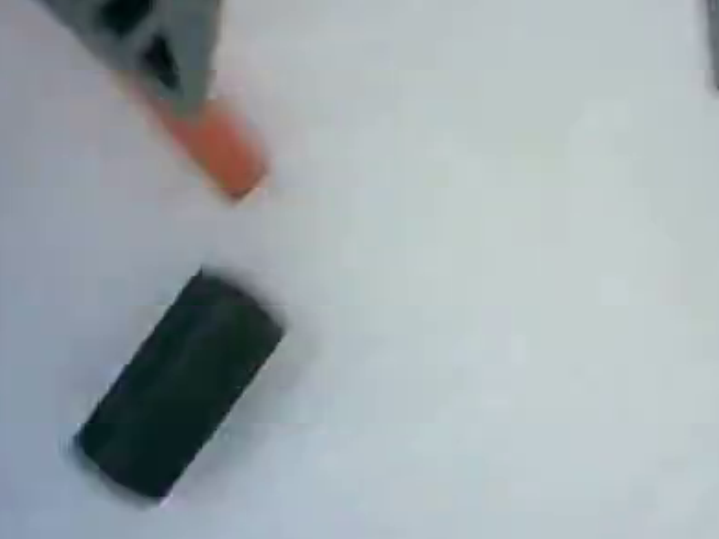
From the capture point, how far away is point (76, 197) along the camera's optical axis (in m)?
0.34

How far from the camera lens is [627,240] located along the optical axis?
0.30 metres

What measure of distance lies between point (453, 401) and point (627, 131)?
12.1 cm

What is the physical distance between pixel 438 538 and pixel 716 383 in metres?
0.11

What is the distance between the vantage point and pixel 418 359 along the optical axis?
1.008 ft

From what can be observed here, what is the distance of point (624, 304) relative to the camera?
0.958 ft

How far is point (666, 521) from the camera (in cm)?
27.2

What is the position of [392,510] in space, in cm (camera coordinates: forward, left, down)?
(29.7, -1.2, 8.5)

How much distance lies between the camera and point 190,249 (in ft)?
1.09

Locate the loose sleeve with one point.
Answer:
[181,385]

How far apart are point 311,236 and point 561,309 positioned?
101 mm

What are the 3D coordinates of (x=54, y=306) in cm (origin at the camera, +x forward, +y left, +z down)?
(33.2, 11.7, 1.4)

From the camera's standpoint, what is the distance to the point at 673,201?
0.30 meters

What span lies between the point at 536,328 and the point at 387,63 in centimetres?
12.4

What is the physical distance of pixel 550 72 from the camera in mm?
319
